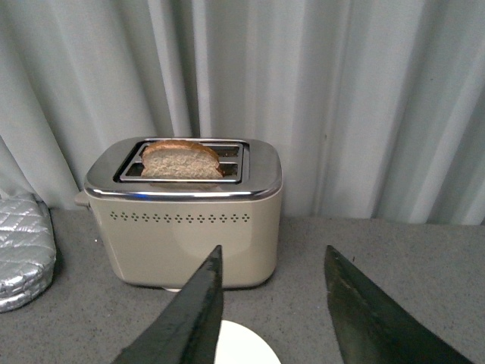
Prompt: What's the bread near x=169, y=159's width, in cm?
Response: It measures about 4.8 centimetres.

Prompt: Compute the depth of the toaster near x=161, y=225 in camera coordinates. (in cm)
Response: 37.3 centimetres, roughly.

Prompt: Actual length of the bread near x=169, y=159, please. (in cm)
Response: 9.3 centimetres end to end.

